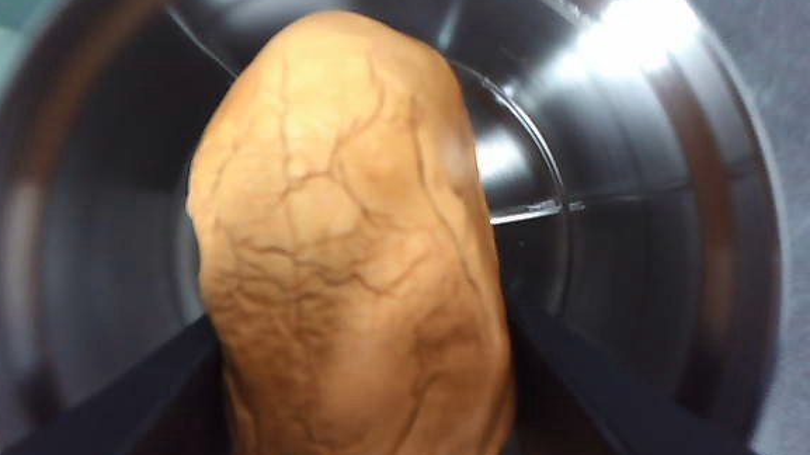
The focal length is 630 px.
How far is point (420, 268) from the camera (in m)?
0.094
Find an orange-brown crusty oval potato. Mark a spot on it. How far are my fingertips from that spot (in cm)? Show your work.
Where the fingertips would meet: at (377, 310), depth ≈ 12.3 cm
Orange-brown crusty oval potato: at (350, 280), depth ≈ 9.3 cm
Ahead = object depth − fingertip depth = 9.3 − 12.3 = -3.0 cm
Right of the fingertips ≈ -0.4 cm
Down from the fingertips ≈ -1.2 cm
Distance = √(ahead² + right² + down²) = √((-3.0)² + (-0.4)² + (-1.2)²) = 3.3 cm
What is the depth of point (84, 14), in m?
0.125
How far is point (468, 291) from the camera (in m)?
0.096
